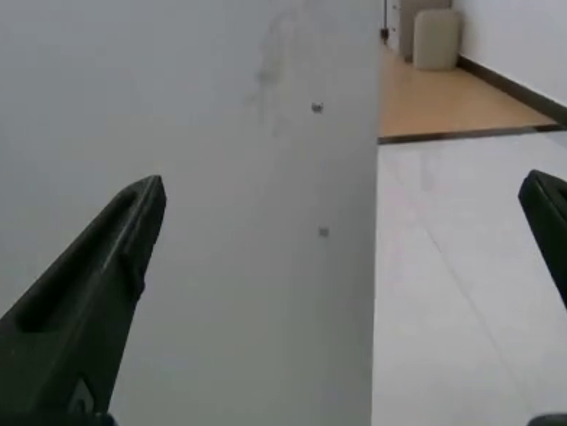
What's the camera depth reading for the point at (133,210)?
A) 2.3 centimetres
B) 10.7 centimetres
C) 4.9 centimetres
D) 1.1 centimetres
B)
How far into the scene is the point at (201,419), counting from the camera?
A) 50.9 centimetres
B) 111.0 centimetres
A)
how much farther is the point at (266,392) compared to the point at (26,267)
A) 1.7 centimetres
B) 6.0 centimetres
C) 3.2 centimetres
D) 11.3 centimetres
D)
Say the depth of the point at (196,396).
A) 72.2 centimetres
B) 49.5 centimetres
B)
What's the camera depth reading for the point at (221,402)?
A) 50.4 centimetres
B) 107.3 centimetres
A)
What depth does the camera see the point at (156,376) at?
A) 47.3 centimetres
B) 30.1 centimetres
C) 74.4 centimetres
D) 19.2 centimetres
A)
